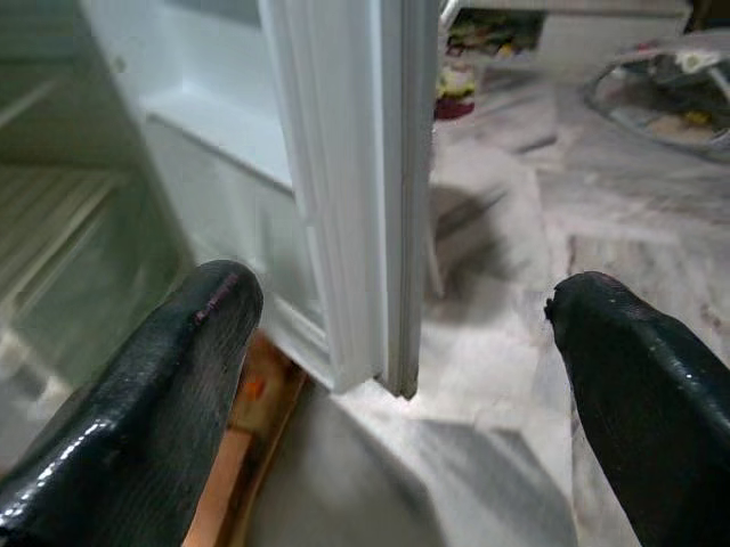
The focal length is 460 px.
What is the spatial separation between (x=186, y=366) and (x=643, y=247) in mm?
1387

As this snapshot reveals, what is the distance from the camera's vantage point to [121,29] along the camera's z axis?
49.7cm

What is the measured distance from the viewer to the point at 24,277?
1.721ft

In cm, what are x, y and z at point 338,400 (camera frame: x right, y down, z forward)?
(-5.4, 26.9, 93.7)

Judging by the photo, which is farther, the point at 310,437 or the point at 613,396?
the point at 310,437

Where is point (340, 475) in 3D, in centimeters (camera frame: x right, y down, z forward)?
(-4.4, 37.8, 83.7)

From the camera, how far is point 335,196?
39.9cm

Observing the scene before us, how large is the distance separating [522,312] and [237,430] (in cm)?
67.2

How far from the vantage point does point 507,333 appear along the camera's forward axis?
1.034m

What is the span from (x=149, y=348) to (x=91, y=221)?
0.632m

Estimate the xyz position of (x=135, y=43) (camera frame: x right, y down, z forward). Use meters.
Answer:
(-0.256, -0.250, 0.513)

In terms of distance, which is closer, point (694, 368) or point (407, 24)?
point (694, 368)

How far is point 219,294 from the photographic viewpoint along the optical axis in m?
0.082

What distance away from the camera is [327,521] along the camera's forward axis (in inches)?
31.01

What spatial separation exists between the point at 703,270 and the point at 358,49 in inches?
47.22

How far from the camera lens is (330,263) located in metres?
0.439

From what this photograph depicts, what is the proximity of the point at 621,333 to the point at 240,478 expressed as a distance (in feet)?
2.731

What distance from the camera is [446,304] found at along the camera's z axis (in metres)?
1.099

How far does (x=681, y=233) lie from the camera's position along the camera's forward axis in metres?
1.256

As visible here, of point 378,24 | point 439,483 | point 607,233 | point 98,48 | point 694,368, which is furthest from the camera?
point 607,233

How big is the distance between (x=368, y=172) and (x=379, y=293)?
0.151m

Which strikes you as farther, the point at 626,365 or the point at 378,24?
the point at 378,24

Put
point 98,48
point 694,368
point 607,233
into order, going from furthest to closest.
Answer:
point 607,233 → point 98,48 → point 694,368
